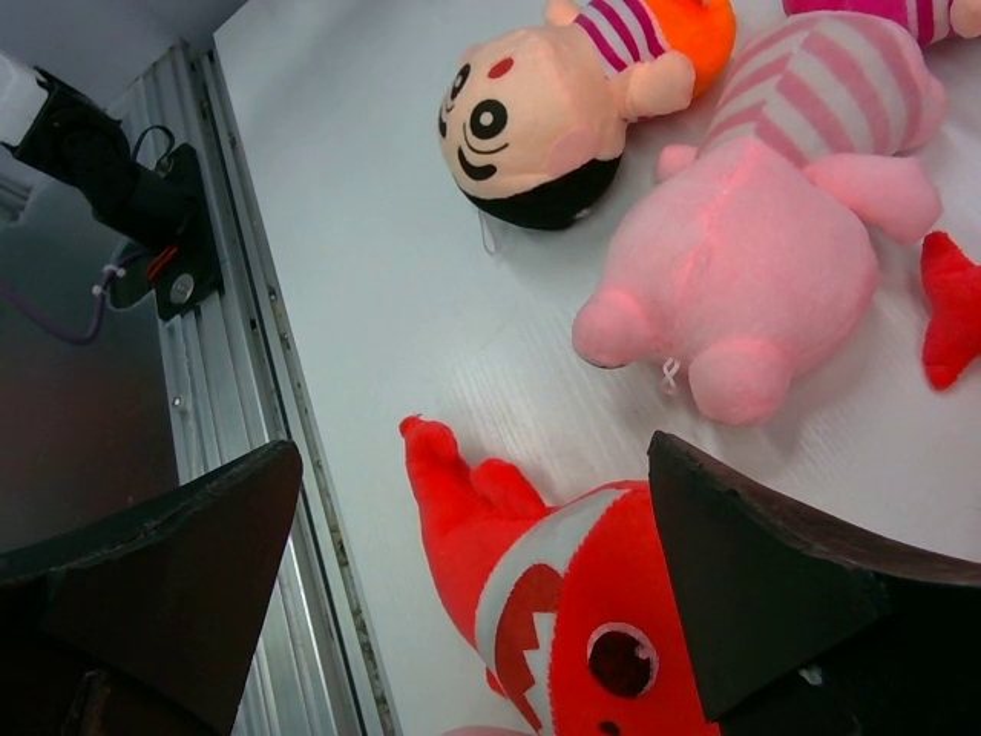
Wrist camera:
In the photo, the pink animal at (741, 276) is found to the right of the gripper.
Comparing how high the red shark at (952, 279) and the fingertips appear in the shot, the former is higher.
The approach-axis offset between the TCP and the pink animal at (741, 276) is 100mm.
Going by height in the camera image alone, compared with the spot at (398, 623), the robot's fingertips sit higher.
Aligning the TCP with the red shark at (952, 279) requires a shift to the right.
